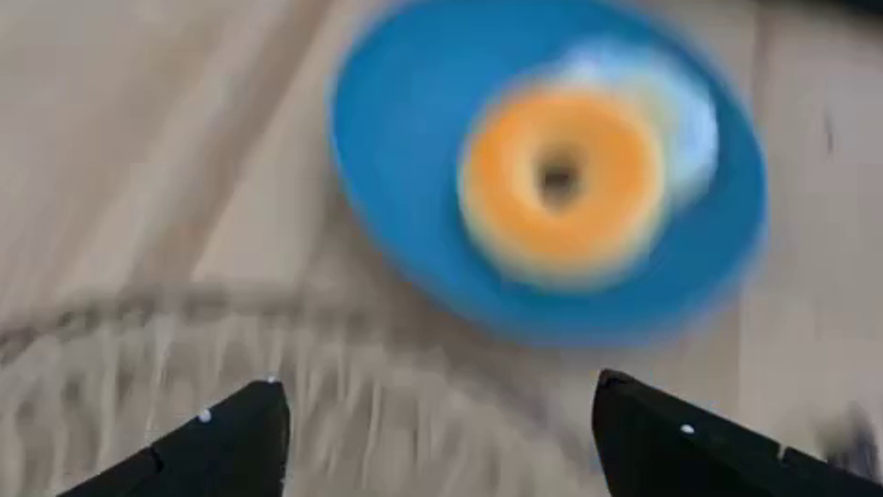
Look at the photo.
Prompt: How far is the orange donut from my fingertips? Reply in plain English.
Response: Something like 14.7 centimetres.

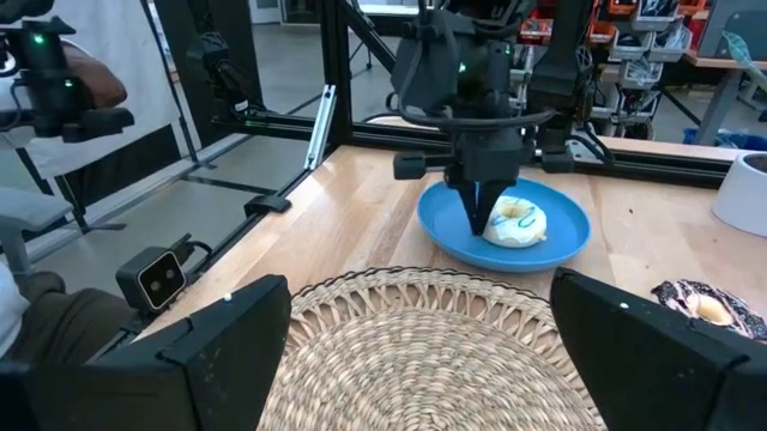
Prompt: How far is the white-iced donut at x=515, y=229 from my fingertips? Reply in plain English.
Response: Something like 33.0 centimetres.

